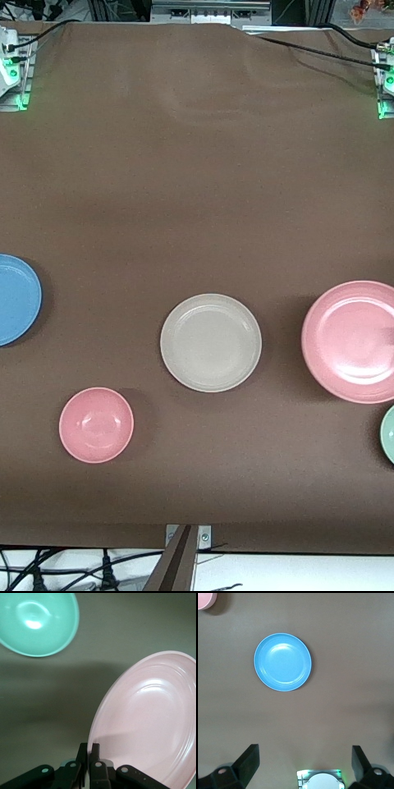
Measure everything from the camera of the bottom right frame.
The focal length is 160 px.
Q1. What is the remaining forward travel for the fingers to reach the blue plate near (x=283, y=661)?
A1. 0.415m more.

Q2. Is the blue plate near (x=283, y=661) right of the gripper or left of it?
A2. I'm going with left.

